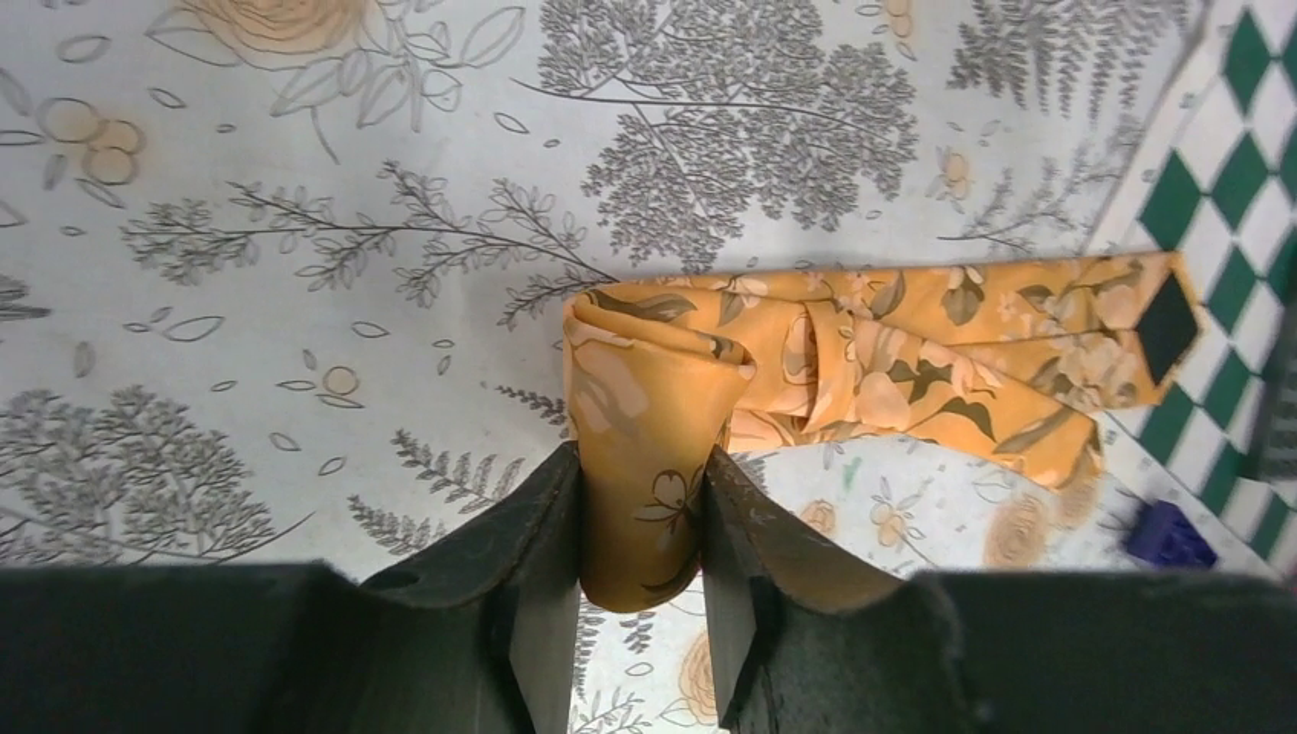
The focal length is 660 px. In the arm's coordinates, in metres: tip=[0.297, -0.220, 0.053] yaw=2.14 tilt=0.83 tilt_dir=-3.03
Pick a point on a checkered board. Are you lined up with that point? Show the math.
Checkered board: at (1204, 198)
Where the gripper would land if it went straight down: (577, 418)
Error right in the image ≈ 0.302 m
Error up in the image ≈ 0.076 m
Image right, in the arm's axes = (cos(yaw), sin(yaw)) = (cos(2.14), sin(2.14)) = (-0.539, 0.842)
Image up, in the arm's axes = (-sin(yaw), cos(yaw)) = (-0.842, -0.539)
Move = error right × image right + error up × image up = 0.302 × (-0.539, 0.842) + 0.076 × (-0.842, -0.539) = (-0.227, 0.213) m
Goal = tip + move = (0.297, -0.220) + (-0.227, 0.213) = (0.070, -0.007) m
Distance to move = √((-0.227)² + 0.213²) = 0.311 m
Lined up (within 0.02 m)? 0.311 ≥ 0.02, so no
